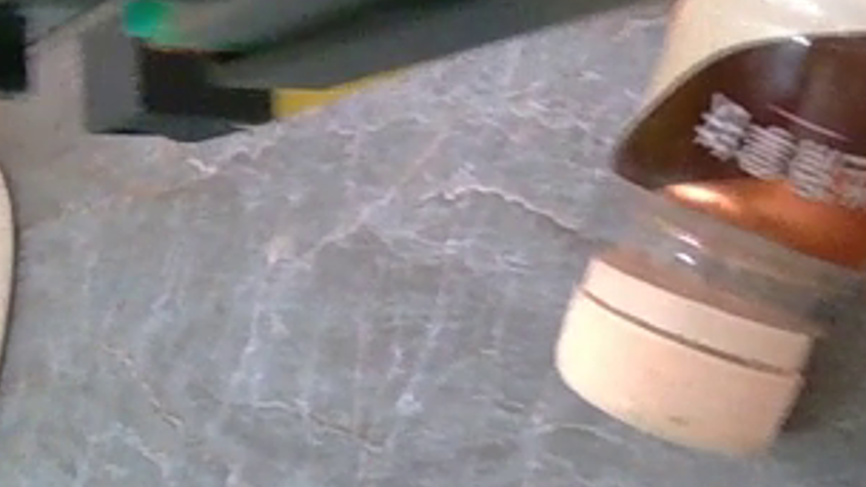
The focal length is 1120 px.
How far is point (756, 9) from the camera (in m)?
0.13
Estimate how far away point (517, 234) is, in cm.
20.9
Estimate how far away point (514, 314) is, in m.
0.20
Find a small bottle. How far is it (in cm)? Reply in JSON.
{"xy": [807, 66], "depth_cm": 13.3}
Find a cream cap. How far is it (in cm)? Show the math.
Pixel: (699, 365)
Opposite edges: (652, 434), (707, 288)
Size in pixels = sqrt((707 - 652)^2 + (434 - 288)^2) = 156 px
Actual size: about 2.1 cm
Distance = focal length * actual size / size in pixels = 1120 * 2.1 / 156 = 15.1 cm
